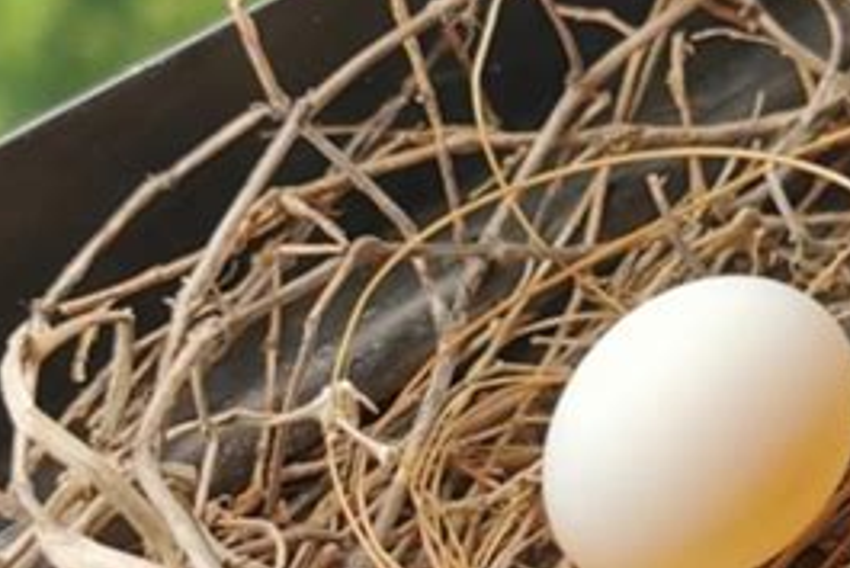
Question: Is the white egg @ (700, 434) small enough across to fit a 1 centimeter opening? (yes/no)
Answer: no

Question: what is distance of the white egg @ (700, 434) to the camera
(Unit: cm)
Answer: Close to 28.5 centimeters.

